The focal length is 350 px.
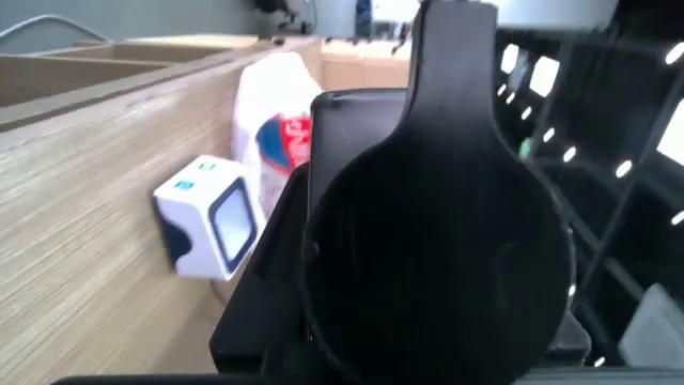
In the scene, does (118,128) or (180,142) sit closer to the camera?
(118,128)

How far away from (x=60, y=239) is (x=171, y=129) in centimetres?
15.1

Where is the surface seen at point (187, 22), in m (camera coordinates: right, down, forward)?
(-0.657, -0.718, 1.489)

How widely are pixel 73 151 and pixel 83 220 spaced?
56 mm

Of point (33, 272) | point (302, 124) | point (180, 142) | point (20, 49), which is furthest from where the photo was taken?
point (20, 49)

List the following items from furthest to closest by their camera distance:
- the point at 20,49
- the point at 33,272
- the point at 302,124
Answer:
the point at 20,49
the point at 302,124
the point at 33,272

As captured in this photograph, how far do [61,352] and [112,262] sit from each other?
2.95 inches

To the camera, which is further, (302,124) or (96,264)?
(302,124)

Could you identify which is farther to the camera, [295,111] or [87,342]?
[295,111]

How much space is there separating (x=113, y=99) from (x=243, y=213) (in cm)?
17.7

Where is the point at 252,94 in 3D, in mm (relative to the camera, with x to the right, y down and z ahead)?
(-119, -129, 470)

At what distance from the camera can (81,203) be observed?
273mm

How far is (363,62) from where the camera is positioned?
0.94 meters

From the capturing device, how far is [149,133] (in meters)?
0.34

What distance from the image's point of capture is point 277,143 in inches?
19.20

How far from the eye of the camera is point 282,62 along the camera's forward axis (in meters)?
0.52

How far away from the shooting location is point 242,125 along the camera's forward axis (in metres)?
0.45

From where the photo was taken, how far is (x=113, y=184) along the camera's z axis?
0.987 ft

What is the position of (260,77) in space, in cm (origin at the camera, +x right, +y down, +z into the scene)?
(-11.3, -15.8, 48.8)

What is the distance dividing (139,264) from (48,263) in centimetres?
9.4

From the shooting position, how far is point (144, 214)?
343 mm

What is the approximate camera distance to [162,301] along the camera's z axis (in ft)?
1.27

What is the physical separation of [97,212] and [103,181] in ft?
0.09
